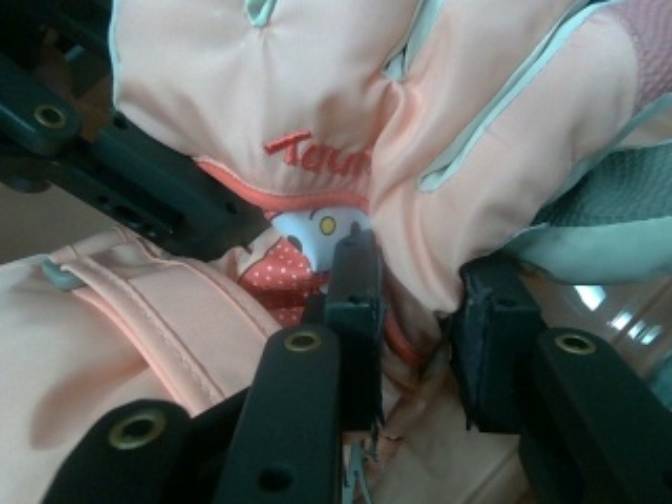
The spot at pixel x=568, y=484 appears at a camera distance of 5.9 centimetres.
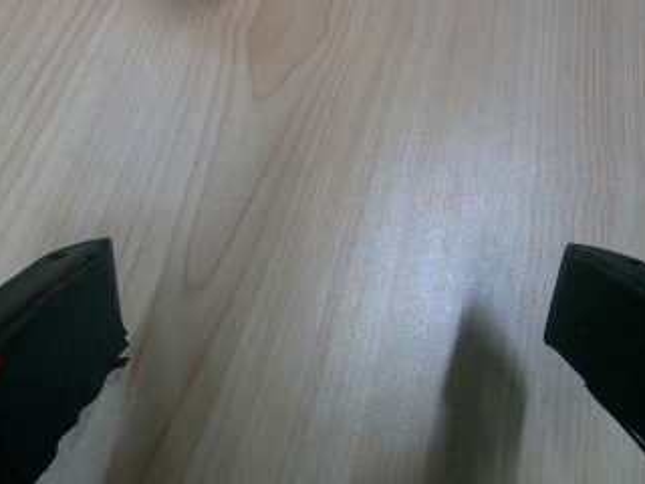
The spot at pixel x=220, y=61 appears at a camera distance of 12.9 centimetres.
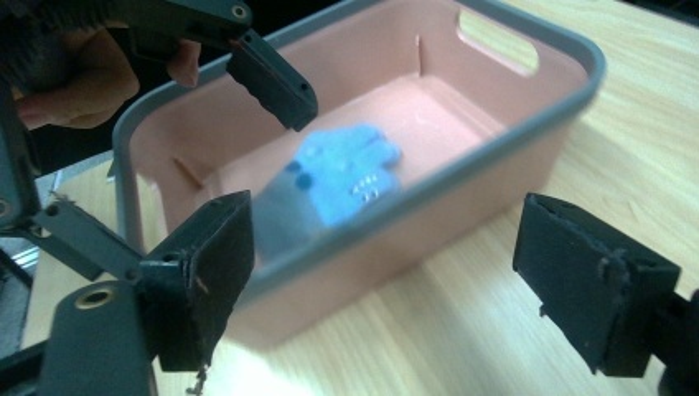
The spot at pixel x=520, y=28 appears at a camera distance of 22.7 centimetres.
